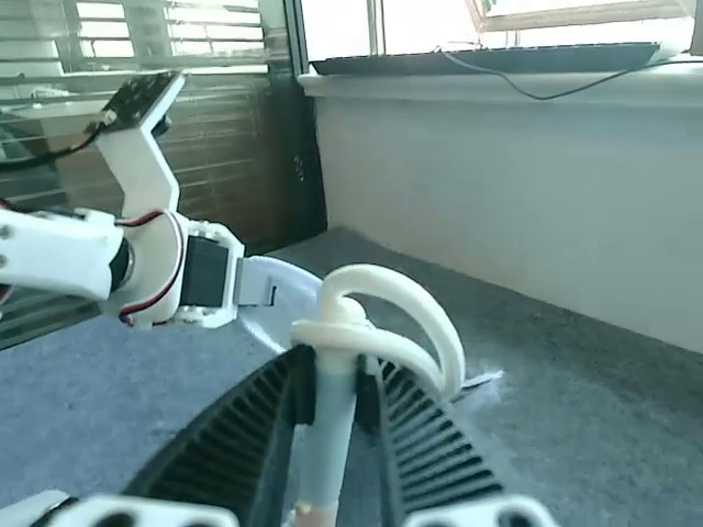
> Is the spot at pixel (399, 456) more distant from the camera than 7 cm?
yes
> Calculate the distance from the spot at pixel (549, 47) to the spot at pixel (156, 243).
Around 43.1 cm, point to point.
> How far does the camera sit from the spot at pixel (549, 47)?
49.4 cm from the camera.
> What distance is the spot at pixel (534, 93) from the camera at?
It's 50.8 cm away.
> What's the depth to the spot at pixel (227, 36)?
I'd estimate 78.0 cm.
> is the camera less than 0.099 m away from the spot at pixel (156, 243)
no
